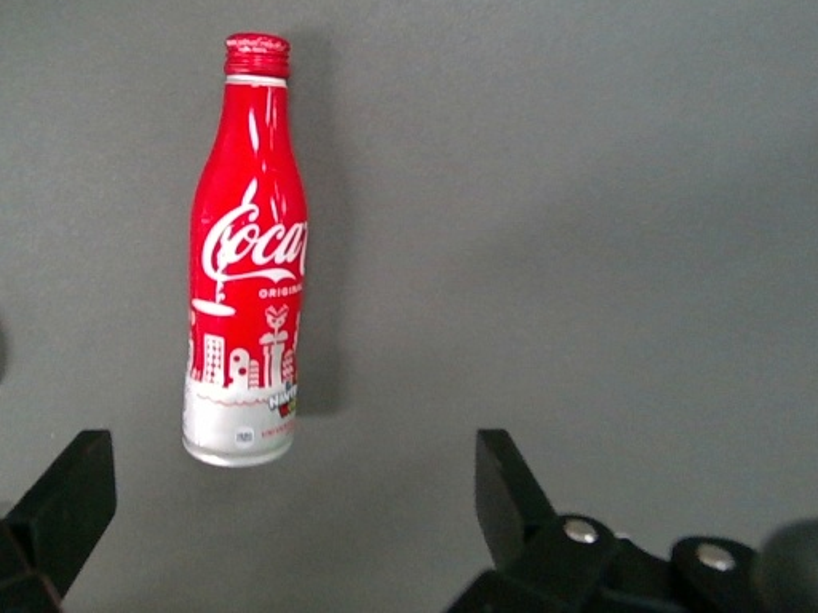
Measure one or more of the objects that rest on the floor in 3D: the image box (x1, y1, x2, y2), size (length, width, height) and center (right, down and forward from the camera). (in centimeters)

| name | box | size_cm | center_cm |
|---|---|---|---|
| red Coca-Cola bottle | [182, 34, 307, 466] | [18.2, 4.7, 5.3] | [-6.9, -2.5, 27.0] |

